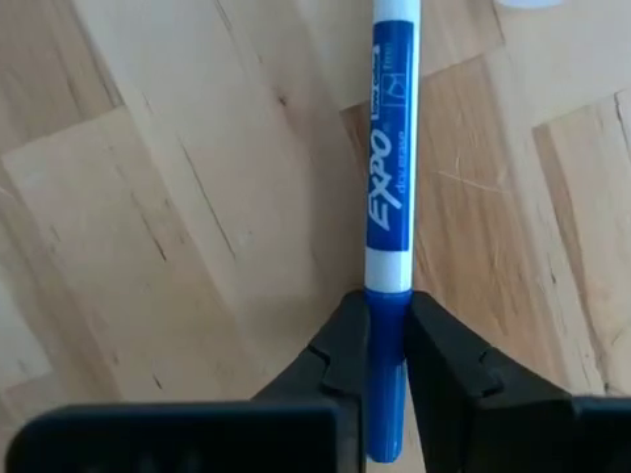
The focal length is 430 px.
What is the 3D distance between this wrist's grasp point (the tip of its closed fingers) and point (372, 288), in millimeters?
23

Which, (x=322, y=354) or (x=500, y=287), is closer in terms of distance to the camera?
(x=322, y=354)

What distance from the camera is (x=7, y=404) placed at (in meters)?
0.101

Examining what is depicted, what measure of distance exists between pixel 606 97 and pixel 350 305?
73 millimetres

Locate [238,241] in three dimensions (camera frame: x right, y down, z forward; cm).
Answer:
(-1.6, 0.1, 9.3)

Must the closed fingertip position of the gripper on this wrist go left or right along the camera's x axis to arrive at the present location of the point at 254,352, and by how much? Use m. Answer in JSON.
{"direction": "left", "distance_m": 0.033}

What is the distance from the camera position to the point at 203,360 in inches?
3.91

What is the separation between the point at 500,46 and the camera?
0.279 feet

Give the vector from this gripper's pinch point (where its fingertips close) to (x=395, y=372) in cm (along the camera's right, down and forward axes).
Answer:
(-0.2, 1.1, -1.8)

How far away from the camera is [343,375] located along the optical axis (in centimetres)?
6.4

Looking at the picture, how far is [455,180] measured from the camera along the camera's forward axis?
0.299 feet

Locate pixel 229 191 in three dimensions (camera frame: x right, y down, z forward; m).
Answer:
(-0.018, -0.010, 0.091)

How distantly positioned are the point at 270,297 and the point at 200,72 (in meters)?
0.049

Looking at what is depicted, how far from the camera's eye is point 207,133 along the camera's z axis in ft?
0.291

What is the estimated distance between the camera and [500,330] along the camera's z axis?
99 millimetres

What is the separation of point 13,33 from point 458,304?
0.349 feet

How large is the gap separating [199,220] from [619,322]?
10.4 centimetres

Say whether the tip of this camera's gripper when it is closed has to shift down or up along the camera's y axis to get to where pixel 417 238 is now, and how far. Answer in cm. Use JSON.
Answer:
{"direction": "up", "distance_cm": 1.8}

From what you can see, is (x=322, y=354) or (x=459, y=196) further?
(x=459, y=196)

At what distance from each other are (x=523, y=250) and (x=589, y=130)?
0.030m

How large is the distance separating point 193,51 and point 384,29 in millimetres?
38

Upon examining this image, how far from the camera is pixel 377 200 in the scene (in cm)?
8.4

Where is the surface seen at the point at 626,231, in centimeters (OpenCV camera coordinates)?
(7.4, -0.1, 9.4)

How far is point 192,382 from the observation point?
0.100 meters
